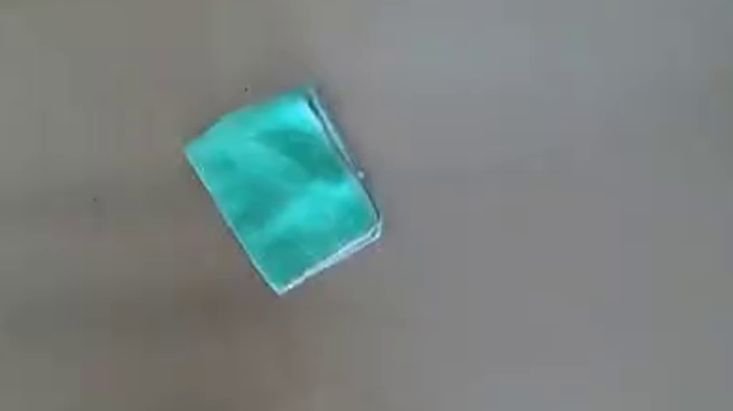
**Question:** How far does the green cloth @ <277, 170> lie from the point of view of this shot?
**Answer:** 23.1in

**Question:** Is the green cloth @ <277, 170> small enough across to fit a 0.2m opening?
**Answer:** Yep

